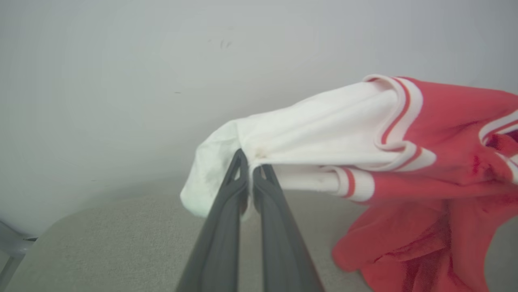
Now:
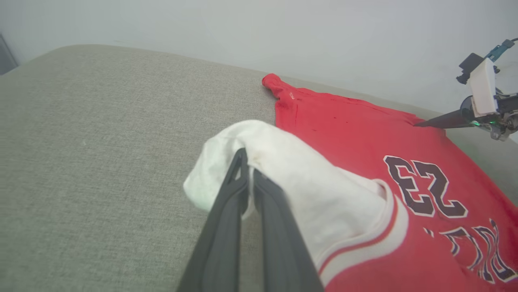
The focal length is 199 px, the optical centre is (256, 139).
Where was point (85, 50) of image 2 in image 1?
[78, 228]
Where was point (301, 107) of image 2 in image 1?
hidden
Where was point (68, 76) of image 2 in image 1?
[70, 282]
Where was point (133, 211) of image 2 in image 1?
out of view
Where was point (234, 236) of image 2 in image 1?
on the gripper
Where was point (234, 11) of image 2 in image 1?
[212, 125]
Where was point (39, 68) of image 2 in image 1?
[41, 272]
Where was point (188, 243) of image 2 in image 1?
out of view
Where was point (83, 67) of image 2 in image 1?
[81, 259]
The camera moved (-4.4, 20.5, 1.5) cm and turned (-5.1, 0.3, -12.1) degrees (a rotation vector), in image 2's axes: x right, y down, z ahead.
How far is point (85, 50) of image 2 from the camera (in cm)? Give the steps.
Same point in image 1: (78, 228)
Lens distortion: too large to triangulate
Depth by eye ≈ 32.0 cm
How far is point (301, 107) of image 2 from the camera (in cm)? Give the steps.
Same point in image 1: hidden, so can't triangulate
Depth by eye ≈ 29.8 cm
